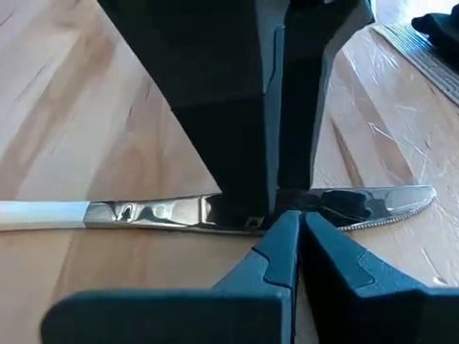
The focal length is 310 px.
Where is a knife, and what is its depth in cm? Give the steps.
Position in the image: (364, 208)
Edges: (200, 195), (201, 232)
Size in the image = sqrt((201 - 200)^2 + (232 - 195)^2) = 37 px
True size: about 1.4 cm
Depth = focal length * true size / size in the image = 310 * 1.4 / 37 = 11.7 cm
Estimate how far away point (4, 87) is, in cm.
17.1
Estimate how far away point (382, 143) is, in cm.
14.1
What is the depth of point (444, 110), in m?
0.158
